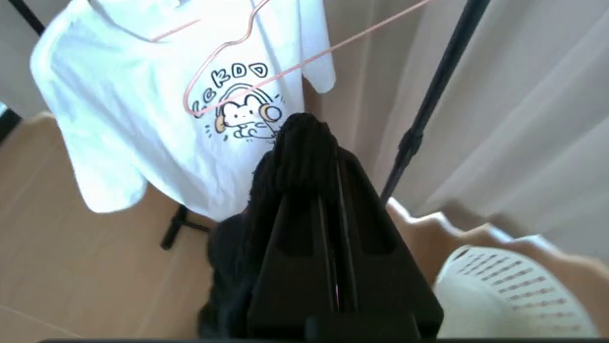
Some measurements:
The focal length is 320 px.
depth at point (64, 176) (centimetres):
147
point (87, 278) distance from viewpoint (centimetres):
124
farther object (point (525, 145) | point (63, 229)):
point (63, 229)
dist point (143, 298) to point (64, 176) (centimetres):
73
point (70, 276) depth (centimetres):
124
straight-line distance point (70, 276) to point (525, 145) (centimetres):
161
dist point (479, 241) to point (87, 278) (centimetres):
157
